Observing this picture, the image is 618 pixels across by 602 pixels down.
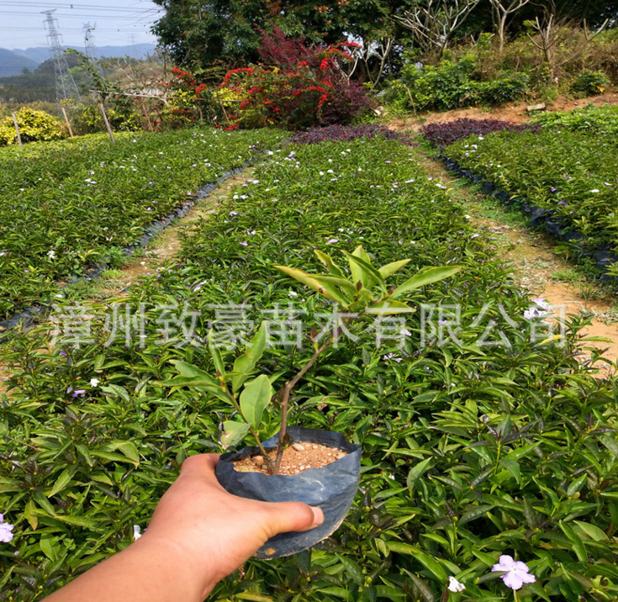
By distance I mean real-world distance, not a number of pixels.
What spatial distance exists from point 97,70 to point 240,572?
15774mm

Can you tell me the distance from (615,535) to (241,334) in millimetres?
1512

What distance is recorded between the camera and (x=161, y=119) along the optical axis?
588 inches

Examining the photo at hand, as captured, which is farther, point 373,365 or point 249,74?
point 249,74

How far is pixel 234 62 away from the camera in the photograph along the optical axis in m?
15.8

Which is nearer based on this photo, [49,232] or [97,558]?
[97,558]

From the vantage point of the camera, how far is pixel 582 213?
3834 millimetres

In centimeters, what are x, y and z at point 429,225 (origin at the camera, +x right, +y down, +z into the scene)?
(99, -62, 353)

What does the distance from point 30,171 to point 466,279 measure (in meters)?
6.82

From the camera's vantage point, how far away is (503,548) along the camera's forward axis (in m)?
1.16

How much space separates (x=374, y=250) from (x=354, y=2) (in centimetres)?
1579

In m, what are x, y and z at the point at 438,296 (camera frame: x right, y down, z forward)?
(0.75, -0.03, 2.46)

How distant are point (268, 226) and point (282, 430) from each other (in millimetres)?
3058

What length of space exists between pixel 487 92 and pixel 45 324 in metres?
12.5

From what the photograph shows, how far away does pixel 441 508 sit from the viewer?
1.23 metres

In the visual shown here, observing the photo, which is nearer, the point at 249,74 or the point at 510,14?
the point at 249,74

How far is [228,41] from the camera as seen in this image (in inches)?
607

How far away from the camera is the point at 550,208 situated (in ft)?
13.8

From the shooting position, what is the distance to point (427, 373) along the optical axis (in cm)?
183

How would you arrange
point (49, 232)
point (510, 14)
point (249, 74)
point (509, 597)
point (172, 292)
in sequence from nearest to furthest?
1. point (509, 597)
2. point (172, 292)
3. point (49, 232)
4. point (249, 74)
5. point (510, 14)

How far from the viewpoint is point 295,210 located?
395 centimetres

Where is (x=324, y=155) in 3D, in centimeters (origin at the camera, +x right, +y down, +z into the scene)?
(24, -229, 677)

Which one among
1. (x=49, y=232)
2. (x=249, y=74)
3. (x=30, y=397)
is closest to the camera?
(x=30, y=397)
